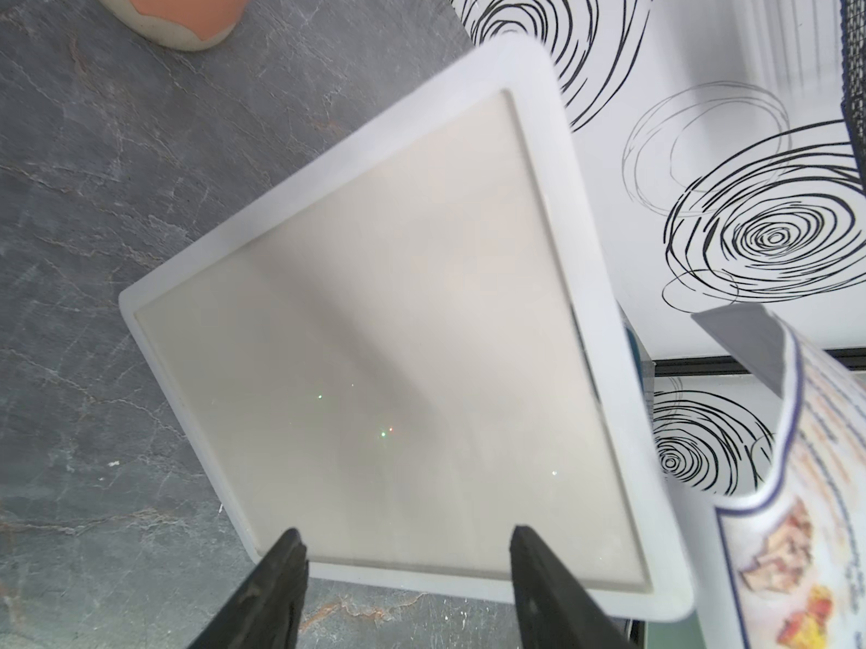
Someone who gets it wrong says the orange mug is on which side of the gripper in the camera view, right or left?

Right

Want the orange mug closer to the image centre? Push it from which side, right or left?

Left

